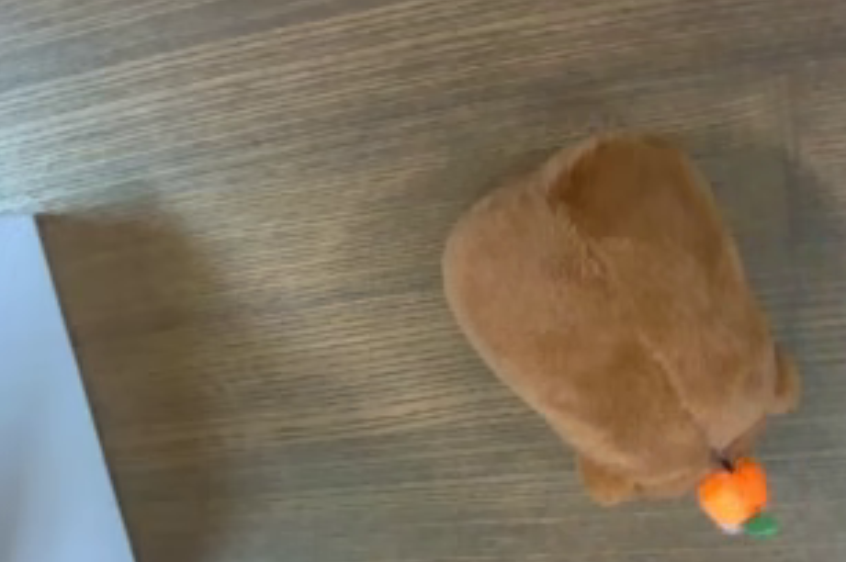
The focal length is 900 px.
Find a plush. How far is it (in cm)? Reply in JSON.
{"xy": [604, 307], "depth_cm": 23.3}
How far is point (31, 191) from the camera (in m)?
0.348
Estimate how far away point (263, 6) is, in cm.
31.9
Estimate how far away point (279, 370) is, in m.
0.343
